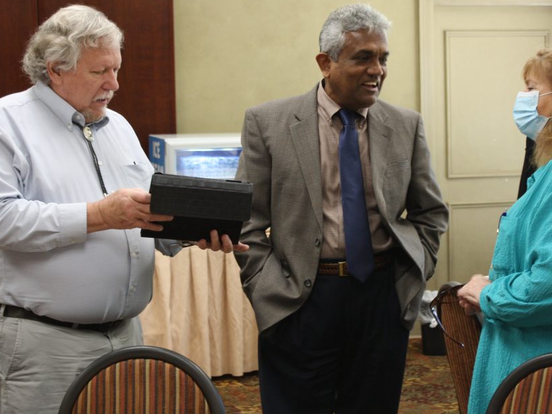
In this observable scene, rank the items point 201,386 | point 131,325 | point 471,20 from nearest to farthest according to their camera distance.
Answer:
point 201,386 → point 131,325 → point 471,20

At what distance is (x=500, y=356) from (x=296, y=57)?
12.0ft

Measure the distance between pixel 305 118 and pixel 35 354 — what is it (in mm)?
1055

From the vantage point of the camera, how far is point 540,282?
1.92 meters

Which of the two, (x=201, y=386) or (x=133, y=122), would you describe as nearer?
(x=201, y=386)

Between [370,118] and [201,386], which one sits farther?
[370,118]

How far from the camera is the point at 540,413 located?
1.77 meters

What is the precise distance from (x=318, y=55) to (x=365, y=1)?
323 cm

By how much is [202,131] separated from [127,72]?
2.22 ft

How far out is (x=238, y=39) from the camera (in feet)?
17.7

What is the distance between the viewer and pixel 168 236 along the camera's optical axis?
213 cm

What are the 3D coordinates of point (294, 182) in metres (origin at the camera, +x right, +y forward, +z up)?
(0.06, 2.49, 0.07)

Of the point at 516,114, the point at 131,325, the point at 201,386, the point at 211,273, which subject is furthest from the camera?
the point at 211,273

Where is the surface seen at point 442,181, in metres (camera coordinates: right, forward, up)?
(1.20, 5.80, 0.19)

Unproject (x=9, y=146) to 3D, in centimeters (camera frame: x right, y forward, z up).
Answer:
(-67, 206, 15)

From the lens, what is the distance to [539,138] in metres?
2.09

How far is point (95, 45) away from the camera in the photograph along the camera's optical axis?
2126 millimetres

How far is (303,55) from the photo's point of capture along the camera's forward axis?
217 inches

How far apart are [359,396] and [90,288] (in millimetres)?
953

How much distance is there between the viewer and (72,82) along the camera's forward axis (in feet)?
7.07

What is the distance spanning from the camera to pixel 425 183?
2.64m

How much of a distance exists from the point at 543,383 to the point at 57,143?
52.8 inches

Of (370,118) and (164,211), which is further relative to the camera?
(370,118)
